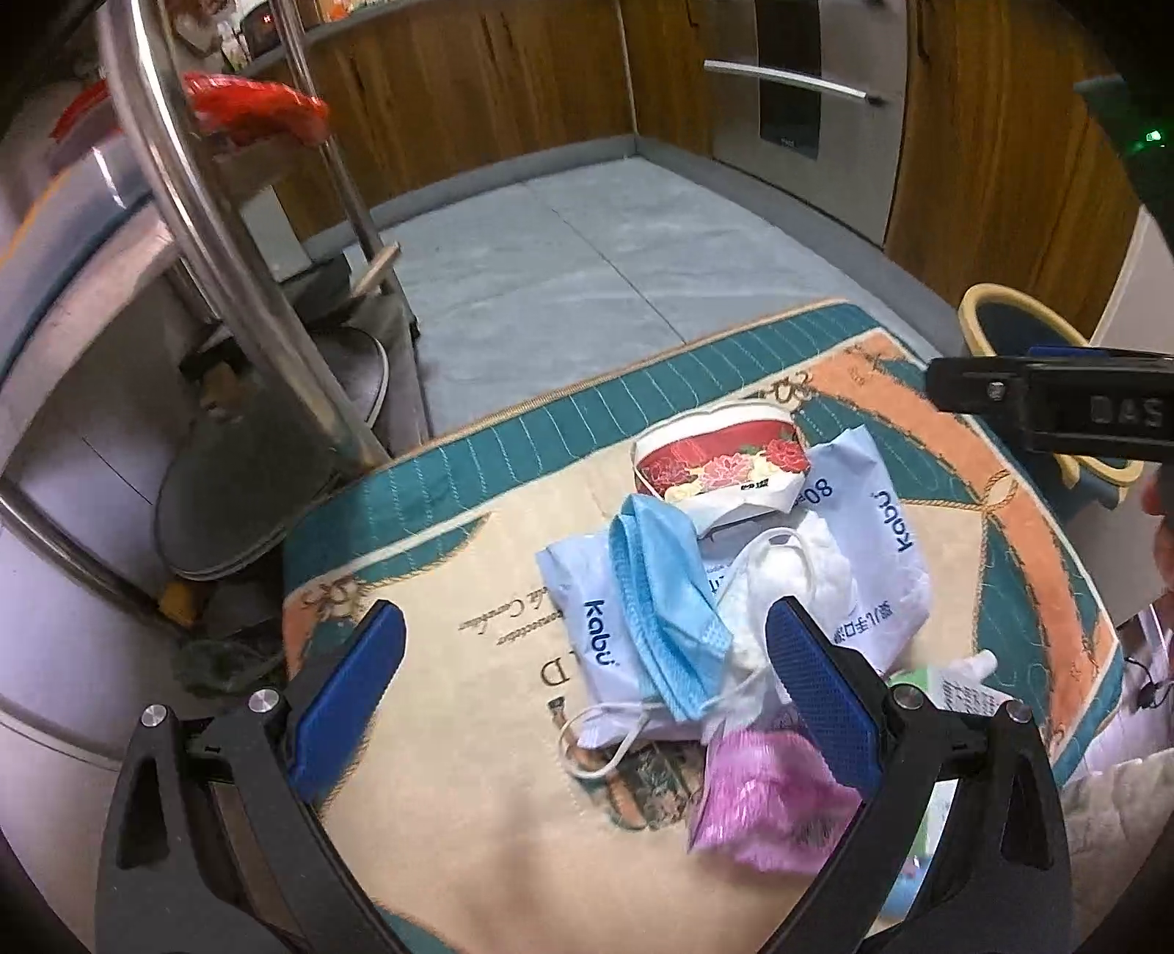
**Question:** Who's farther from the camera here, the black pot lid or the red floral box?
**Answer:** The black pot lid

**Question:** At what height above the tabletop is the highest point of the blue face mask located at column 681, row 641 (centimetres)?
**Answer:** Roughly 6.9 centimeters

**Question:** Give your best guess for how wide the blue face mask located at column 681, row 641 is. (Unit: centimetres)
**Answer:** Roughly 3.5 centimeters

